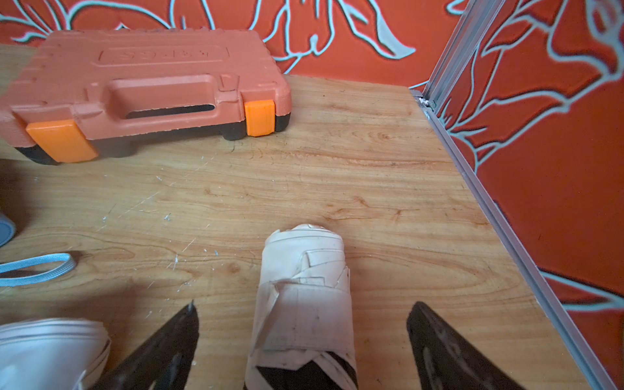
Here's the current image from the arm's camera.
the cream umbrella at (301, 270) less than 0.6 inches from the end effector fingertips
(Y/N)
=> N
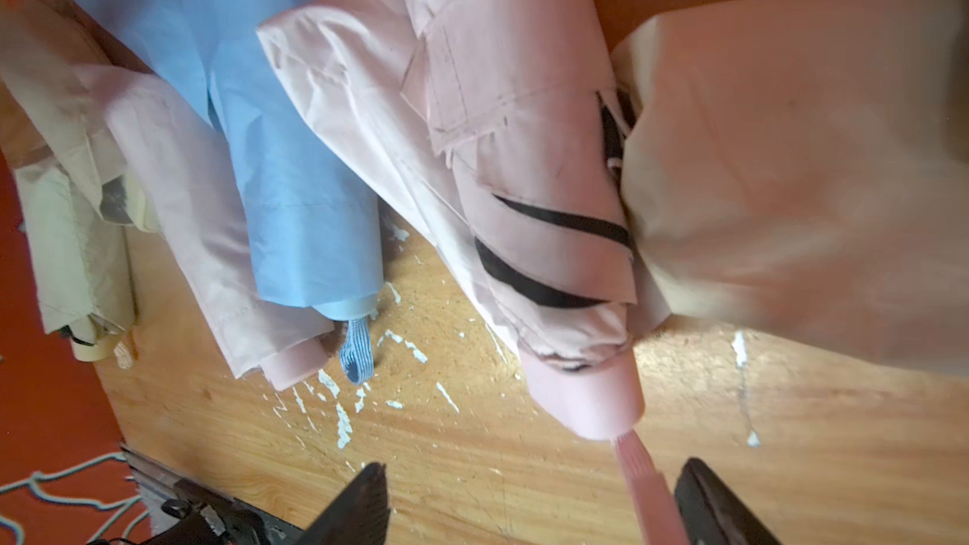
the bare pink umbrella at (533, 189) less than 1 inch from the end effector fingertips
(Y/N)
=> N
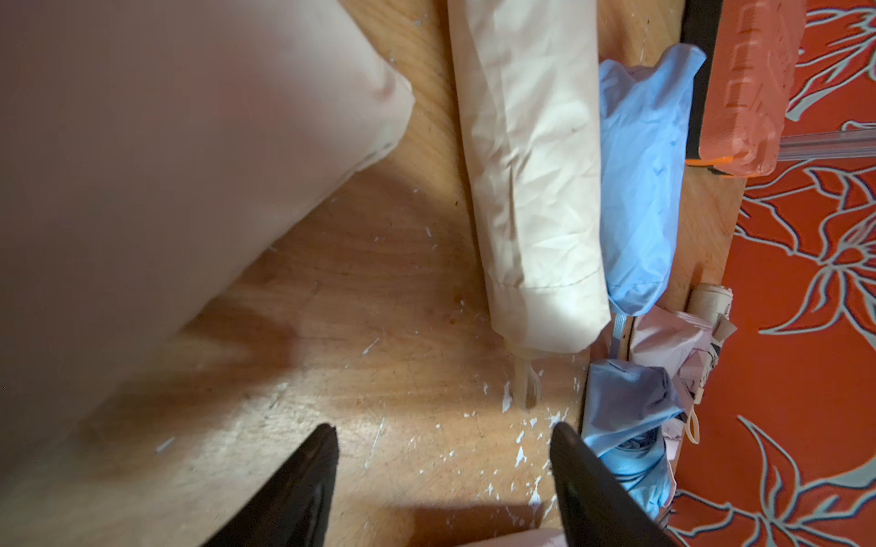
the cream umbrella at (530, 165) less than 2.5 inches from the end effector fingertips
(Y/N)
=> N
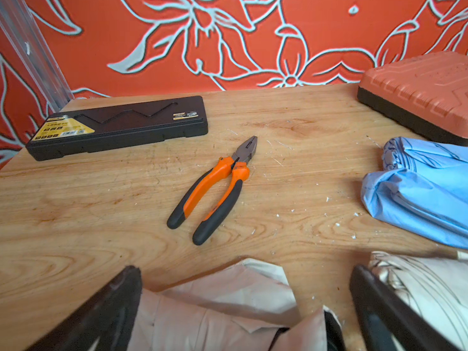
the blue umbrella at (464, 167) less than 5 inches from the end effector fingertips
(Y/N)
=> N
